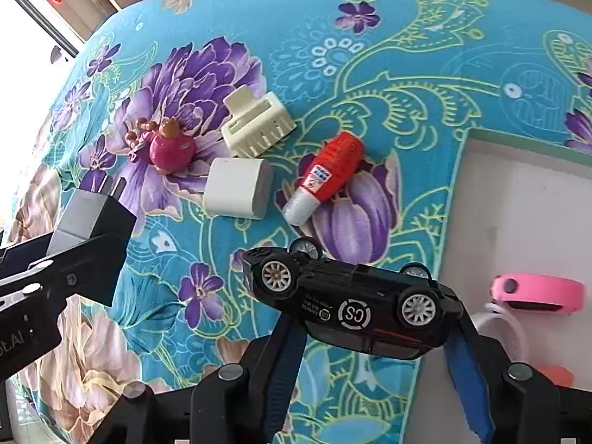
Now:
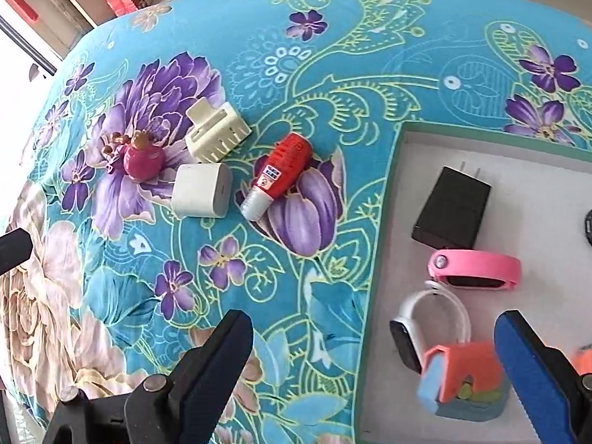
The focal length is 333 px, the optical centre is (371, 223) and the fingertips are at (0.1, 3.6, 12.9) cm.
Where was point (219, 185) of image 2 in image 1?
[260, 183]
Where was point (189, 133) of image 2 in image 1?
[226, 123]
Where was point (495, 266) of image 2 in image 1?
[563, 292]
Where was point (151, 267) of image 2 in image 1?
[175, 268]
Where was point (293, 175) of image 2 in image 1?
[344, 178]
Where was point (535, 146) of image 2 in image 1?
out of view
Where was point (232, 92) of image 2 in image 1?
[274, 82]
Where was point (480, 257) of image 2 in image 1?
[549, 282]
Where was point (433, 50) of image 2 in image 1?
[492, 55]
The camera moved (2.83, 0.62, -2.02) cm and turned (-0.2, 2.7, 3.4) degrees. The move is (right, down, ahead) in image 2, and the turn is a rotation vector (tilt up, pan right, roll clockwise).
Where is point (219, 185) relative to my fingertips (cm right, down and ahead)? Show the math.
Match in image 1: (260, 183)
Lens distortion: too large to triangulate
Depth ≈ 23.9 cm
Right of the camera ≈ -11.8 cm
Down from the camera ≈ -3.0 cm
Offset = (right, down, depth) - fingertips = (-11.8, -3.0, 23.9) - (0.1, 3.6, 12.9) = (-11.9, -6.6, 11.0) cm
Would closing now pinch that exact spot? no
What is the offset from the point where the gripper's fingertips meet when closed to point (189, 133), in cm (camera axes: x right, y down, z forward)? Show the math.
Match in image 1: (226, 123)
Lens distortion: too large to triangulate
Depth ≈ 25.0 cm
Right of the camera ≈ -15.7 cm
Down from the camera ≈ -7.8 cm
Offset = (right, down, depth) - fingertips = (-15.7, -7.8, 25.0) - (0.1, 3.6, 12.9) = (-15.8, -11.4, 12.1) cm
Would closing now pinch that exact spot? no
